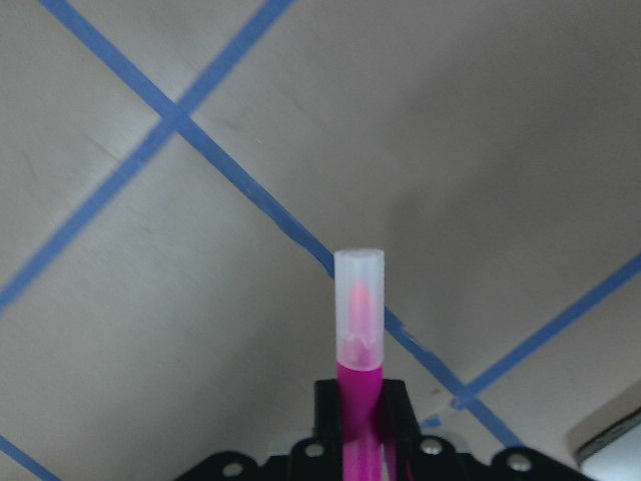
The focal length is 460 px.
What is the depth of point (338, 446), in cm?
11.9
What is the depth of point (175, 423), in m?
0.292
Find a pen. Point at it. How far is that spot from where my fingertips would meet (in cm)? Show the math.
Where the fingertips would meet: pixel (359, 408), depth ≈ 16.0 cm
Pen: pixel (359, 268), depth ≈ 13.8 cm
Ahead = object depth - fingertip depth = 13.8 - 16.0 = -2.2 cm
Right of the fingertips ≈ -0.2 cm
Down from the fingertips ≈ -5.0 cm
Distance = sqrt(ahead^2 + right^2 + down^2) = sqrt((-2.2)^2 + (-0.2)^2 + (-5.0)^2) = 5.5 cm
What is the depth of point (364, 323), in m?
0.141
